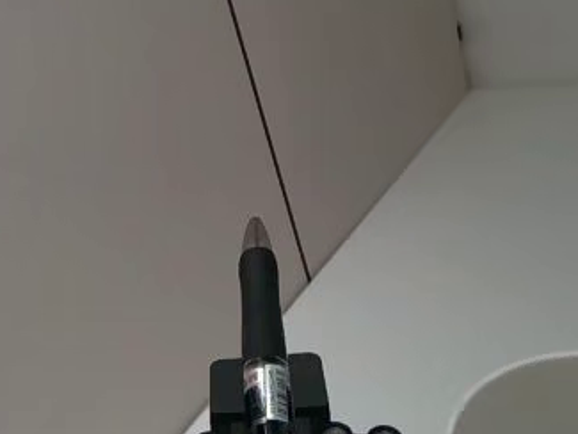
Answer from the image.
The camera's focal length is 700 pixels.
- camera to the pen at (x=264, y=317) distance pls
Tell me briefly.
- 18.4 cm.
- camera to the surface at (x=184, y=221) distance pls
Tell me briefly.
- 44.3 cm.
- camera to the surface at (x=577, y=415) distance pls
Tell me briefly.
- 26.1 cm.
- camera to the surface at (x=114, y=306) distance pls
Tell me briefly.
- 39.8 cm.
